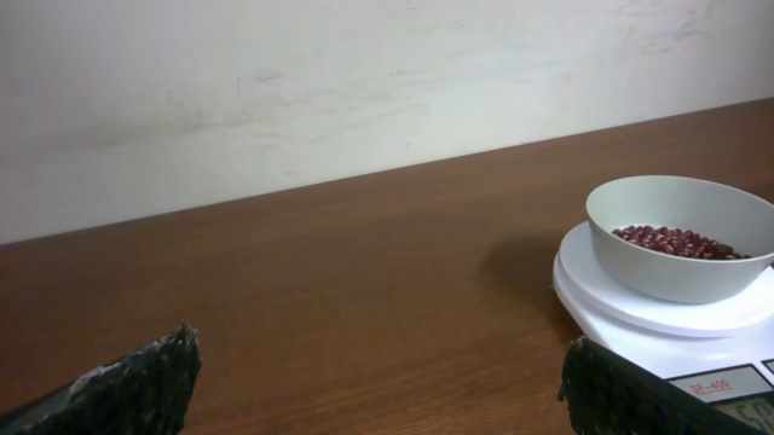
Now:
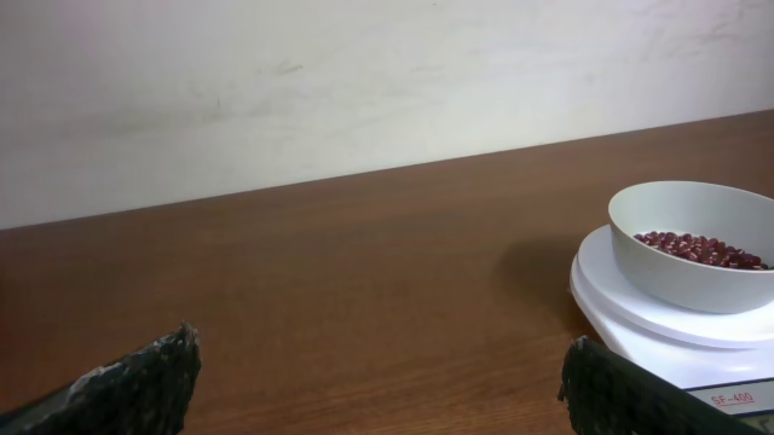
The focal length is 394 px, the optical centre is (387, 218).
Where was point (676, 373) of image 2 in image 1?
[658, 365]
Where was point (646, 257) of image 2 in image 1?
[624, 252]
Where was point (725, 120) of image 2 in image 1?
[701, 113]
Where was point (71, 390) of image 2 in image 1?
on the gripper
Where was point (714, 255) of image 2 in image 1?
[689, 247]
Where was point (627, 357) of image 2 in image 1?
[615, 352]
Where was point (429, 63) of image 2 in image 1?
[410, 67]
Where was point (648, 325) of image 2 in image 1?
[629, 318]
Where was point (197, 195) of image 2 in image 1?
[182, 206]
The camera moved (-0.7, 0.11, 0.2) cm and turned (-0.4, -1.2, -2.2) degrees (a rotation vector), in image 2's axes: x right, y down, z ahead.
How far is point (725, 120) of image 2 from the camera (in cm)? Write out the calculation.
In image 1: (701, 113)
Lens distortion: small
Corrected for the turn = (701, 113) rotated by (0.4, 1.2, 2.2) degrees = (719, 121)
Shift in x = 719 - 725 = -6 px, too small to triangulate
Depth by eye ≈ 65.8 cm
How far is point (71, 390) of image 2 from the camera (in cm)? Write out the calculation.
In image 1: it moves with the camera, so can't triangulate
Depth by eye ≈ 6.4 cm
